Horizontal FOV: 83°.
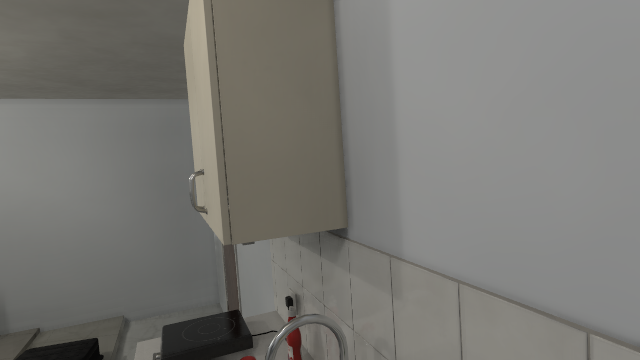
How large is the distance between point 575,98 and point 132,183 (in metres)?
4.278

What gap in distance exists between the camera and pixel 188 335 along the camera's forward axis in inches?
56.74

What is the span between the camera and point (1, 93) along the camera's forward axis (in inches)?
130.36

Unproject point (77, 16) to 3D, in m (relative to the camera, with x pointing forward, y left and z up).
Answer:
(1.833, 1.233, 0.831)

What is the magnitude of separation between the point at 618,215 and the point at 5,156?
15.271 feet

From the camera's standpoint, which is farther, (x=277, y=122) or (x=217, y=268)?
(x=217, y=268)

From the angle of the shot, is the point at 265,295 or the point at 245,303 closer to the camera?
the point at 265,295

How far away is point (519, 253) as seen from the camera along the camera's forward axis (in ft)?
1.635

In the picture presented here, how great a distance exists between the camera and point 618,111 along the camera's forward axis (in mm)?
376

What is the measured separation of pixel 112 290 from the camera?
392.7 centimetres

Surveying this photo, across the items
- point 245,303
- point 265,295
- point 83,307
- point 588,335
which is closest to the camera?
point 588,335

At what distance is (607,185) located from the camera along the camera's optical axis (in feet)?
1.283

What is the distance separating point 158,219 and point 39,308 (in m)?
1.405

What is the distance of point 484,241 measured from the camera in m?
0.553

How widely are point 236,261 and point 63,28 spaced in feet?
6.039

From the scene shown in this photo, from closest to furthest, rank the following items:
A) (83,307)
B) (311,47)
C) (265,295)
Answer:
(311,47) → (265,295) → (83,307)

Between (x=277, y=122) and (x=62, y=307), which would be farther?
(x=62, y=307)

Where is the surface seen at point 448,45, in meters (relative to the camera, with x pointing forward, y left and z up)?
(0.588, -0.209, 0.219)

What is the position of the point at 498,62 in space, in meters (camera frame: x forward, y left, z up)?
(0.504, -0.249, 0.164)

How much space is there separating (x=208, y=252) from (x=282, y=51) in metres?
3.821

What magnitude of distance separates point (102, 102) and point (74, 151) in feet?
1.930

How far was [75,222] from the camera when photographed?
3.780 meters

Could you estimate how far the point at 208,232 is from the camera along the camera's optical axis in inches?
169.40
